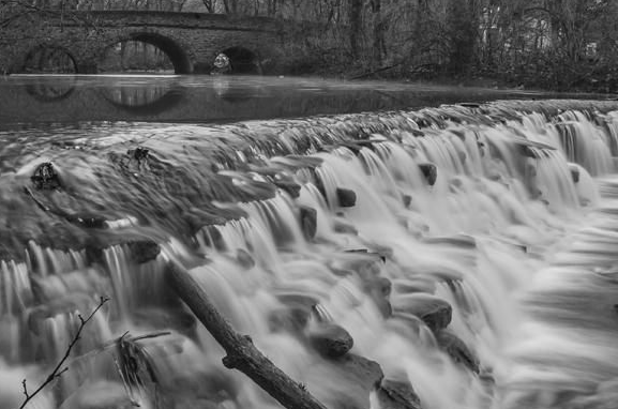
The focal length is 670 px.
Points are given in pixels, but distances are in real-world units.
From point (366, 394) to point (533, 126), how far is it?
713 centimetres

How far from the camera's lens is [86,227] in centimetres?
387

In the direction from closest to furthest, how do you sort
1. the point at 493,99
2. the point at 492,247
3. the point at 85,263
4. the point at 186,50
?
1. the point at 85,263
2. the point at 492,247
3. the point at 493,99
4. the point at 186,50

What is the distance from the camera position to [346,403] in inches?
129

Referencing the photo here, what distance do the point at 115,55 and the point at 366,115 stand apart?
31.1 meters

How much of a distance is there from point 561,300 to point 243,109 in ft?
19.9

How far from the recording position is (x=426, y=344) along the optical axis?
13.3ft

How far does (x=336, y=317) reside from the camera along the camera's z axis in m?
4.07

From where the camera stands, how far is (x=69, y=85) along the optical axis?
1585cm

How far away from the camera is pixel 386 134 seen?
24.6ft

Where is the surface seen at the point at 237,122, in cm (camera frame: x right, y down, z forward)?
(-85, -97, 783)

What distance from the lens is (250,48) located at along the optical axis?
2877 centimetres

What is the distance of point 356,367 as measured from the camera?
11.7 ft

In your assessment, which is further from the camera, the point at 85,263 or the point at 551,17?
the point at 551,17

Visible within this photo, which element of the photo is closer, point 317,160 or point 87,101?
point 317,160

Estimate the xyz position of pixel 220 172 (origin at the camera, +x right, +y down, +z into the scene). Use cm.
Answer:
(-71, -25, 531)

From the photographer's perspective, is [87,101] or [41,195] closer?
[41,195]

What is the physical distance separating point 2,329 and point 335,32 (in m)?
20.1

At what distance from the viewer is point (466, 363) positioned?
13.2 ft

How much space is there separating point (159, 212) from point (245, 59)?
90.9 ft

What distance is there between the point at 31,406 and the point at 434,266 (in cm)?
328

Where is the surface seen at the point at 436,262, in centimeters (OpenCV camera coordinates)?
(100, 46, 535)

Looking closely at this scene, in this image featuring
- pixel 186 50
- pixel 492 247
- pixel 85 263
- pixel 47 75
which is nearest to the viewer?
pixel 85 263
